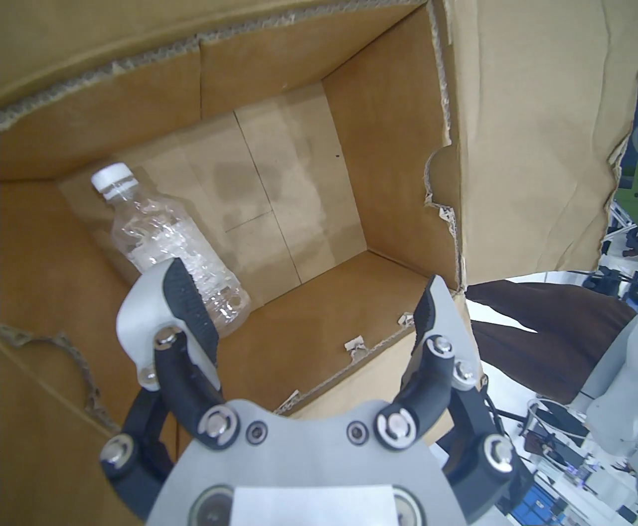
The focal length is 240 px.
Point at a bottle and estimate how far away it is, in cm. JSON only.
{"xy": [153, 229], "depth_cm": 21.2}
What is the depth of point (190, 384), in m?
0.07
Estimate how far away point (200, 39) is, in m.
0.10
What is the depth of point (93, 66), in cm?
8.4
